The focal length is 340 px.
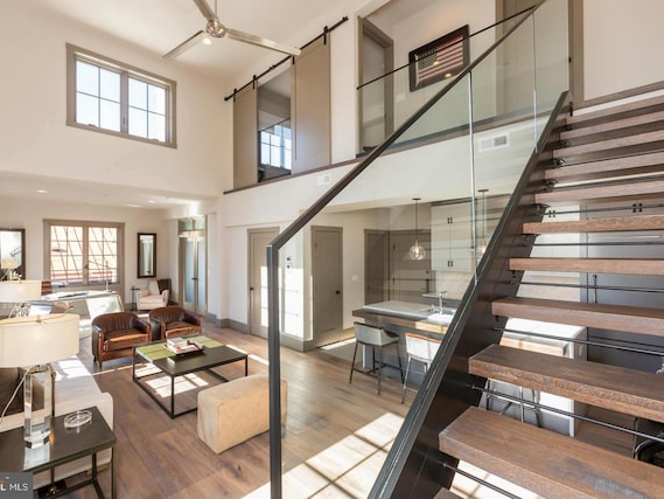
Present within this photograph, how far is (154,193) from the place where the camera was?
6.53 metres

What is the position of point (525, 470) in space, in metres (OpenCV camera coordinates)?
(0.65, 0.74, 1.16)

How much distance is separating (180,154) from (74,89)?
1813 mm

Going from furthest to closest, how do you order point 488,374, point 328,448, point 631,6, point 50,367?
point 631,6, point 50,367, point 488,374, point 328,448

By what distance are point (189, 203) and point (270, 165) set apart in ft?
9.82

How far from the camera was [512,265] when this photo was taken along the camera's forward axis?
2.01 m

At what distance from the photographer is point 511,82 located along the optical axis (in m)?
3.35

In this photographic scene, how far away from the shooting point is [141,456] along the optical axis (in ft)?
9.14

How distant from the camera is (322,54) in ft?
17.9

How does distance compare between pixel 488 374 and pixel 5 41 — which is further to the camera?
pixel 5 41

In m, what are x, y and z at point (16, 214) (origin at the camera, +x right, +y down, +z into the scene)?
(-7.33, -0.82, 7.79)

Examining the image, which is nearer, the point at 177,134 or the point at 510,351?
the point at 510,351

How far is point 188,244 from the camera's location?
8943 millimetres

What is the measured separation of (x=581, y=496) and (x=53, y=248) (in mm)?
10617

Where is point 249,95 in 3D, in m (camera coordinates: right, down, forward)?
(-1.68, -3.11, 6.85)

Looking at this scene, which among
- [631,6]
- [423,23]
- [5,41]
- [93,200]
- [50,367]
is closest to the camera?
[50,367]

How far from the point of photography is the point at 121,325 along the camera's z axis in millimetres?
5234

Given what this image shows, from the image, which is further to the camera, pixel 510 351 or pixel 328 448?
pixel 510 351

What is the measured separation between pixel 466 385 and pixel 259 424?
222 centimetres

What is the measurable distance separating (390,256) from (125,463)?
3.02 m

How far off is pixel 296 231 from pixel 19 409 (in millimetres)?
2736

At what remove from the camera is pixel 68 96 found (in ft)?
17.2

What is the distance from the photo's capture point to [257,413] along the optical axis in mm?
3076
